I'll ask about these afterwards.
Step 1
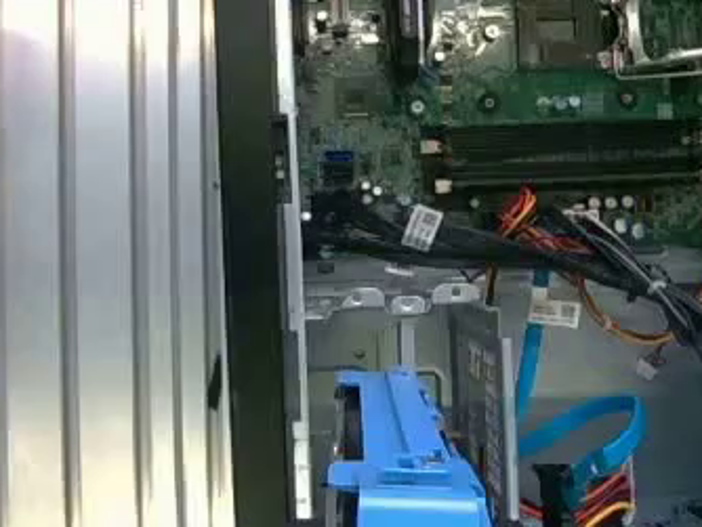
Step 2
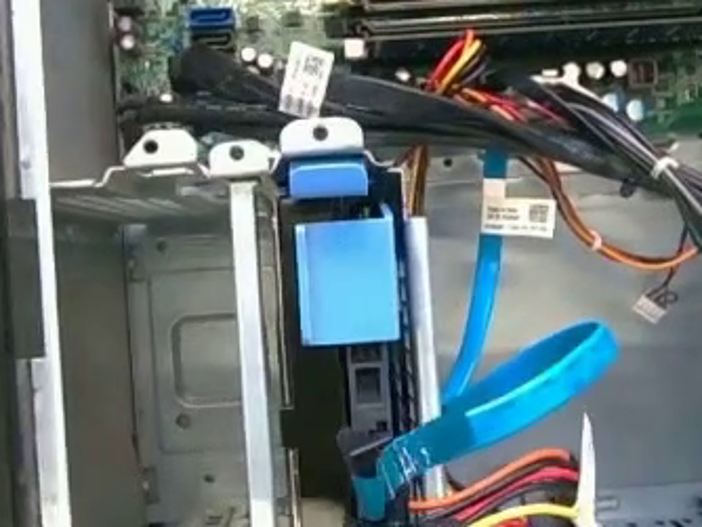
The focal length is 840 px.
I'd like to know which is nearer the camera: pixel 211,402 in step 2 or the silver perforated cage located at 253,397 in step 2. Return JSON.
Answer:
{"answer": "silver perforated cage located at 253,397 in step 2"}
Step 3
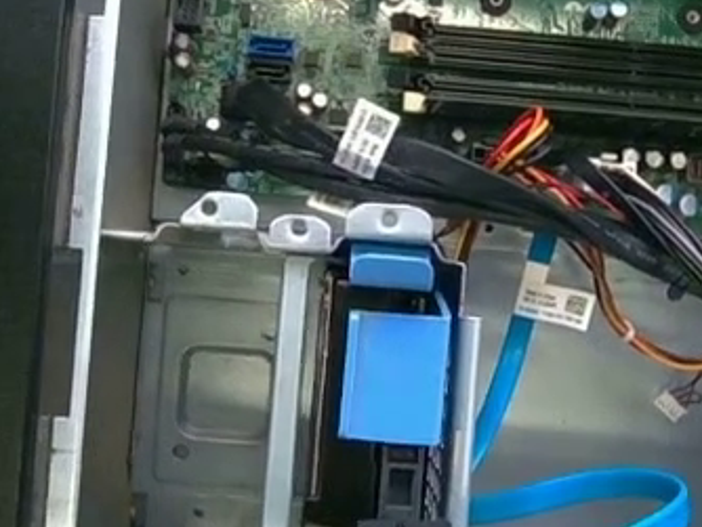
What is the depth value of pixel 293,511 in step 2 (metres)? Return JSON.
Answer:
{"answer_m": 0.184}
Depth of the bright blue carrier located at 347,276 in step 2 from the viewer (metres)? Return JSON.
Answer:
{"answer_m": 0.178}
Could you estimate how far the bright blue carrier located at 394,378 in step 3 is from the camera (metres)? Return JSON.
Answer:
{"answer_m": 0.170}
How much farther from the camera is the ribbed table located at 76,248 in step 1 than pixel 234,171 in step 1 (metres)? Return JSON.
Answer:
{"answer_m": 0.179}
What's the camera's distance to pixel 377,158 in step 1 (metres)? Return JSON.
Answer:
{"answer_m": 0.445}
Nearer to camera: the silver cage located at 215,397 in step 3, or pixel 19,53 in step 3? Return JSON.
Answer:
{"answer": "pixel 19,53 in step 3"}
